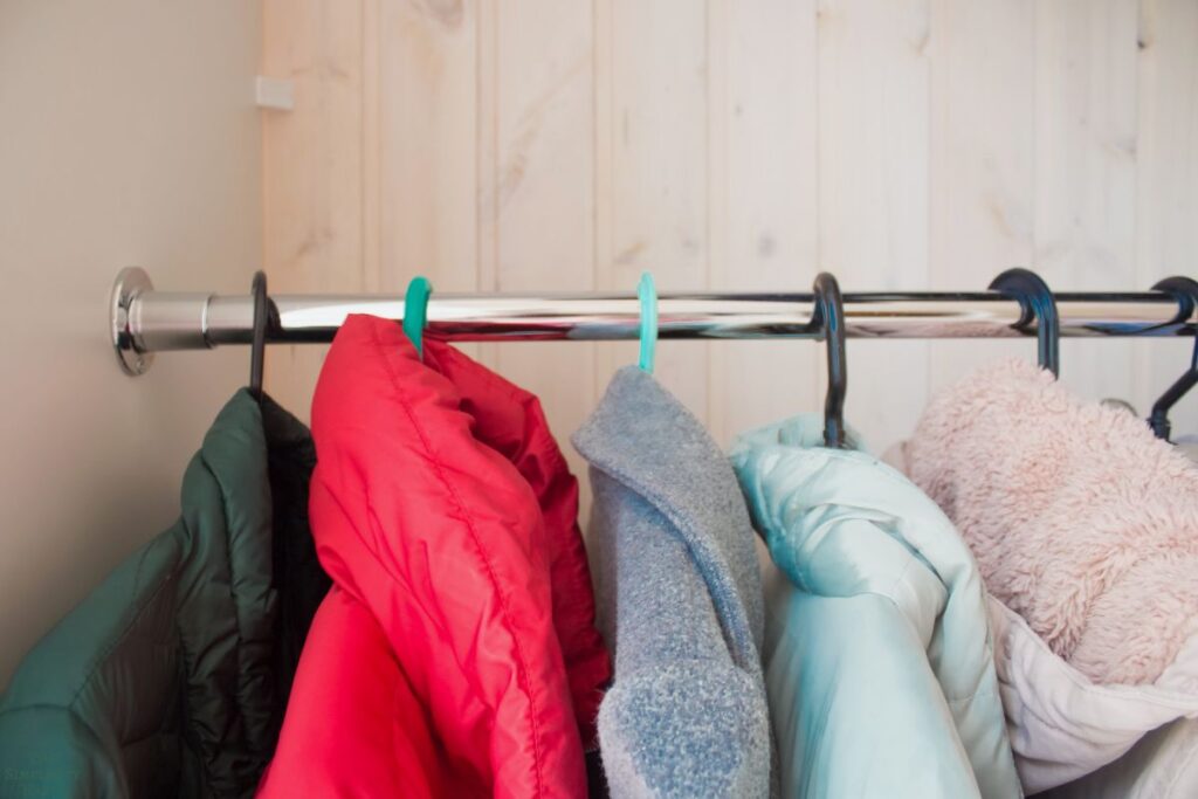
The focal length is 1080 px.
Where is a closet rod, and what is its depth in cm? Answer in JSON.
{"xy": [622, 309], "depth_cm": 58.8}
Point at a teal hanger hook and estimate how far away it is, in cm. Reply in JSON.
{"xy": [648, 319], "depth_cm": 57.7}
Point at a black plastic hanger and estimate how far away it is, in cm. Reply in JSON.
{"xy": [835, 356], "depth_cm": 56.3}
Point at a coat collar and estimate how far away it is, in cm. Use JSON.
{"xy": [683, 494], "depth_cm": 46.1}
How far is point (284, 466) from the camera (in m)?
0.596
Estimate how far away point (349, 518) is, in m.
0.487
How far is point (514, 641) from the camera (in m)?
0.428
